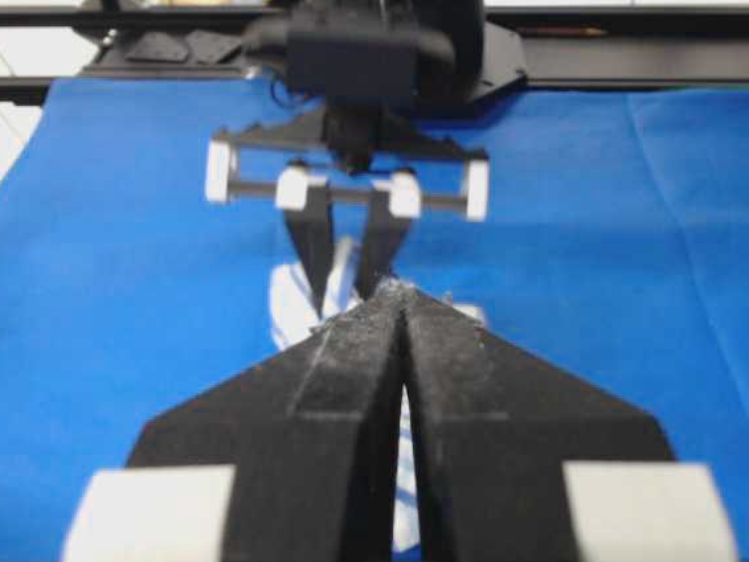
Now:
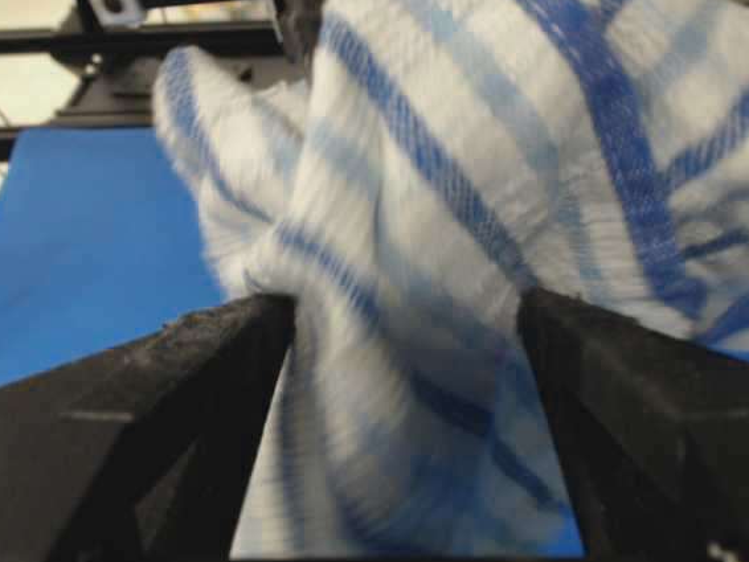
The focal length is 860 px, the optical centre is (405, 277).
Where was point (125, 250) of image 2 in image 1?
[146, 170]
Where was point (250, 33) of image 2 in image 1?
[248, 17]
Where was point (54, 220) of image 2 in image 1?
[86, 147]
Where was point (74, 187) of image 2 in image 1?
[101, 124]
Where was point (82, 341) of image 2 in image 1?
[114, 231]
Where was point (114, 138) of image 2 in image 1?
[133, 90]
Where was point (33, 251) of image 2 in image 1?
[69, 169]
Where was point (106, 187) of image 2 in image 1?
[128, 125]
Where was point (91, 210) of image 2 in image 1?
[117, 141]
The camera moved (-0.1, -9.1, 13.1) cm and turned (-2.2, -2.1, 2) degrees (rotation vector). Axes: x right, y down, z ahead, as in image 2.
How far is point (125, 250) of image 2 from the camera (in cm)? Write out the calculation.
Same point in image 1: (146, 170)
Lens distortion: small
Corrected for the turn = (146, 170) rotated by (2.2, 2.1, -2) degrees = (175, 146)
Disparity in y = 146 - 250 = -104 px
Pixels from centre = 146 - 277 = -131 px
Depth = (focal length × move down - pixels from centre × move ahead) / disparity = (860 × (-9.1) - (-131) × 13.1) / (-104) = (-7826 - (-1716.1)) / (-104) = -6109.9 / (-104) = 58.7 cm
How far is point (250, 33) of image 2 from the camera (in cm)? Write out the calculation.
Same point in image 1: (248, 17)
Lens distortion: small
Corrected for the turn = (248, 17) rotated by (2.2, 2.1, -2) degrees = (269, -13)
Disparity in y = -13 - 33 = -46 px
Pixels from centre = -13 - 277 = -290 px
Depth = (focal length × move down - pixels from centre × move ahead) / disparity = (860 × (-9.1) - (-290) × 13.1) / (-46) = (-7826 - (-3799)) / (-46) = -4027 / (-46) = 87.5 cm
